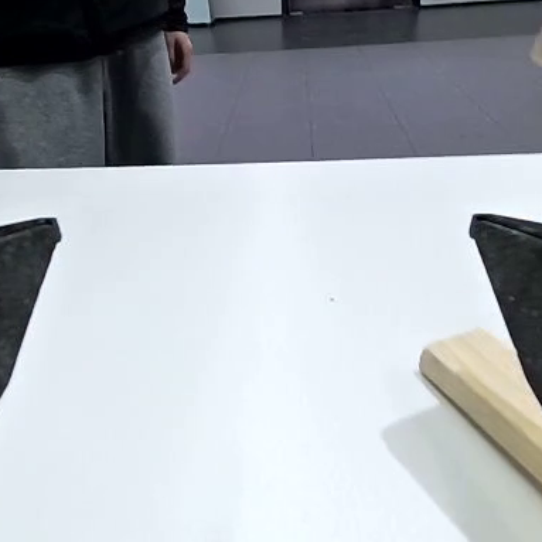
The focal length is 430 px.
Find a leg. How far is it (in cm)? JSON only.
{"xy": [137, 71], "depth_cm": 74.1}
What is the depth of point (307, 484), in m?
0.202
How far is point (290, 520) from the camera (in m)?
0.190
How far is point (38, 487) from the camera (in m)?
0.207
